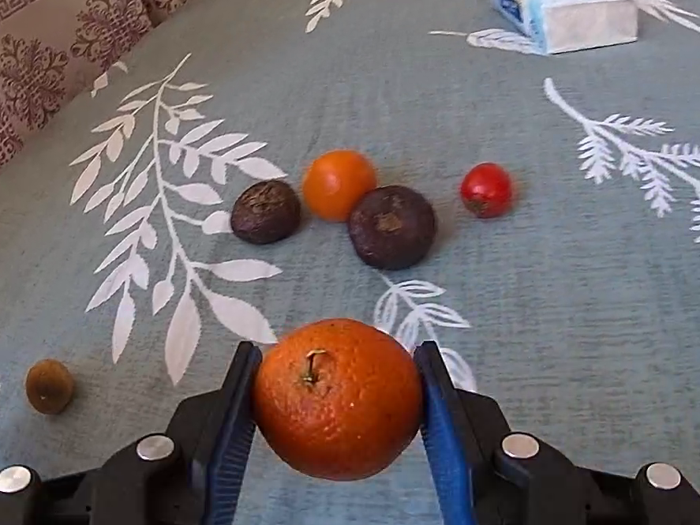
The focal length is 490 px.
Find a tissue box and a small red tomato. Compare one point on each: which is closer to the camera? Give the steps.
Tissue box: at (564, 21), depth ~ 31.2 cm
Small red tomato: at (485, 189), depth ~ 22.8 cm
Depths: 22.8 < 31.2
Closer to the camera: small red tomato
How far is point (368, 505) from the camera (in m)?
0.153
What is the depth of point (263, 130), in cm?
34.4
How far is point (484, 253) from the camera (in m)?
0.223
